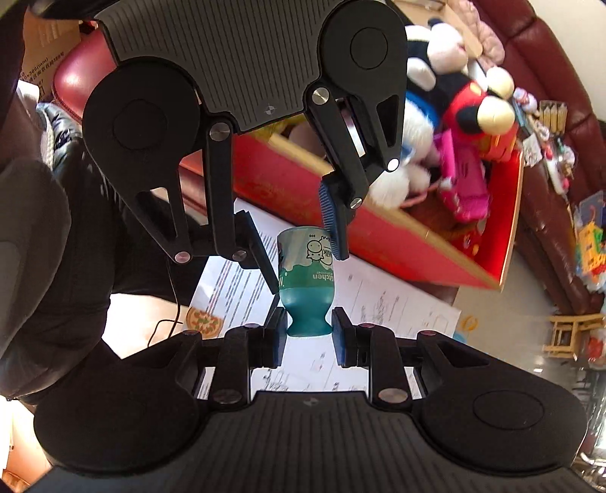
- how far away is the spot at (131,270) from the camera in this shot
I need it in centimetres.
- 33.6 centimetres.
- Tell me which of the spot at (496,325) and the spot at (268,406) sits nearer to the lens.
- The spot at (268,406).
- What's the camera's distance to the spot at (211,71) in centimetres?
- 6.6 centimetres.
